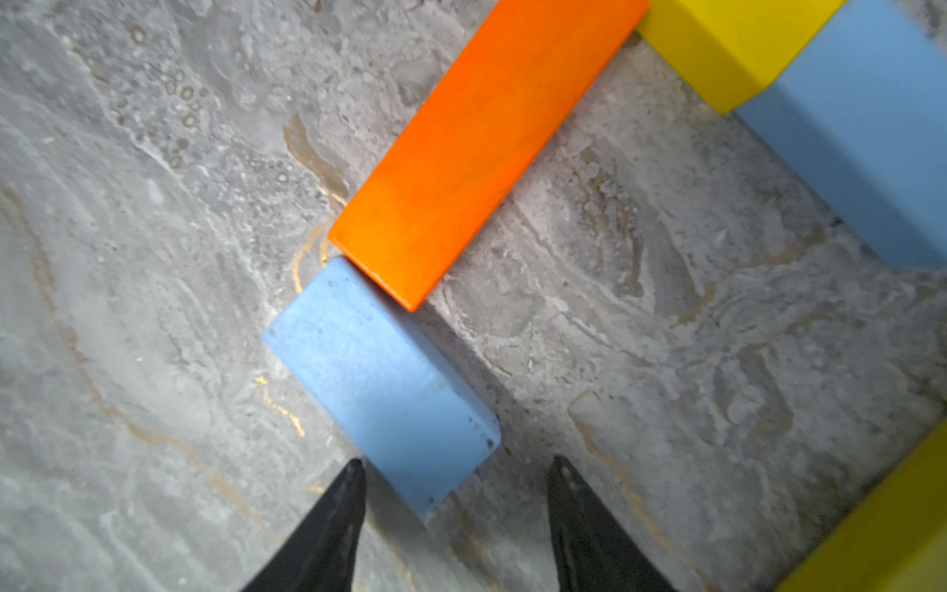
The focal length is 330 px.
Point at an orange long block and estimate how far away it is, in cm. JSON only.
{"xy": [521, 75], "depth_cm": 7.8}
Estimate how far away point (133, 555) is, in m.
0.103
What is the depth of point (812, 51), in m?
0.075
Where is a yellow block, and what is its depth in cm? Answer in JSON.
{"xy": [728, 44], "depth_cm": 7.6}
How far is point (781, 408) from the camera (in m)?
0.094
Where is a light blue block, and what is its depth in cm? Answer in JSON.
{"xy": [350, 342], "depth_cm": 8.2}
